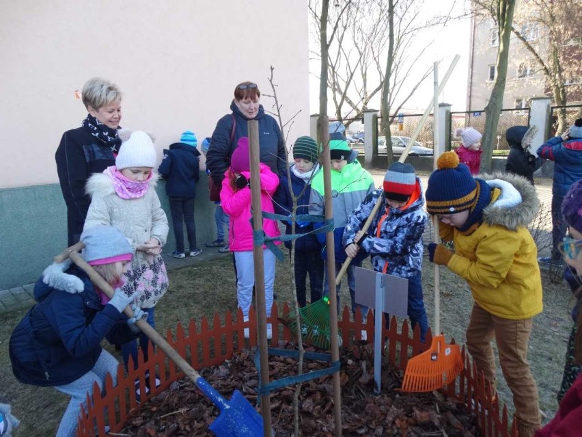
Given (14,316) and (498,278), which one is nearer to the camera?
(498,278)

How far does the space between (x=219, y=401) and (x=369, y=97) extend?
23716 millimetres

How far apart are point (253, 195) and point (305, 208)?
6.06 ft

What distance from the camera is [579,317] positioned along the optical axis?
1.26 meters

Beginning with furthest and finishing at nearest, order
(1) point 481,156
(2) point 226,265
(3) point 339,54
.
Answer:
1. (3) point 339,54
2. (1) point 481,156
3. (2) point 226,265

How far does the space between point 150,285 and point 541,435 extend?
2.27m

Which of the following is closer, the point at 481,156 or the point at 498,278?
the point at 498,278

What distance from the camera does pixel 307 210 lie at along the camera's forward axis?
11.5ft

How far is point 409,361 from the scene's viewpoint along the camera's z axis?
7.56 feet

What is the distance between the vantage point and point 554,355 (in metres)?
3.22

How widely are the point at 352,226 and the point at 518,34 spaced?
760 inches

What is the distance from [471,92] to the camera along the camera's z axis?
32.2m

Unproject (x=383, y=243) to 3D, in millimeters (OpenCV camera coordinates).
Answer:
(646, 172, 2900)

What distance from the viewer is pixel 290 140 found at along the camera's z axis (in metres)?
7.21

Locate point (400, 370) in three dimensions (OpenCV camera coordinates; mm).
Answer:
(736, 1018, 2787)

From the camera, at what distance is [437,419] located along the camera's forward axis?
7.58 feet

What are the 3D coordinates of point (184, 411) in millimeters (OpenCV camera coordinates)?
(-631, 1145, 2469)

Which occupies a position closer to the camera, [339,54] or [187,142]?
[187,142]

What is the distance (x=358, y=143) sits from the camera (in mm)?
19406

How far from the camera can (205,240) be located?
6531 millimetres

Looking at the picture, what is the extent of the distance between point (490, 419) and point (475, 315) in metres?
0.59

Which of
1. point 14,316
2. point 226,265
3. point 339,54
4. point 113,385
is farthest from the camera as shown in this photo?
point 339,54

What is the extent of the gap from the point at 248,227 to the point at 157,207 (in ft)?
2.44
